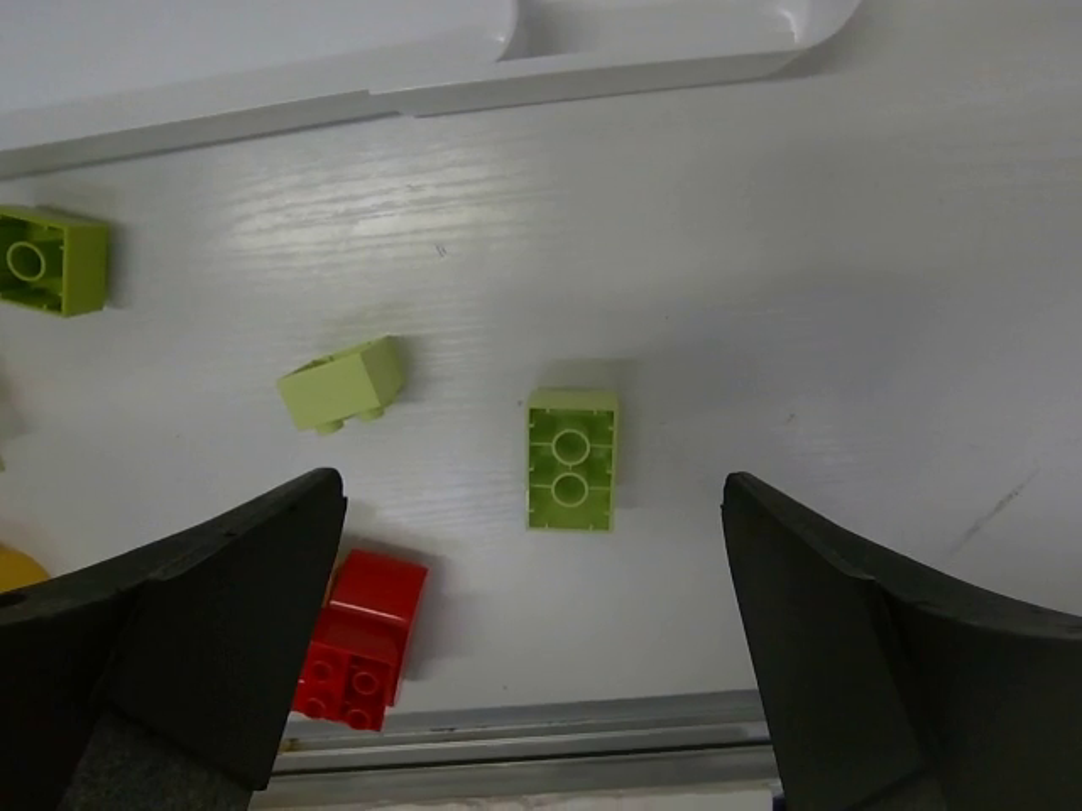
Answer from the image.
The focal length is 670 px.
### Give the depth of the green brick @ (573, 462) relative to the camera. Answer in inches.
9.0 in

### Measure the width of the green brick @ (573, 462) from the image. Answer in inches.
1.2 in

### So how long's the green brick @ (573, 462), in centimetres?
5.1 cm

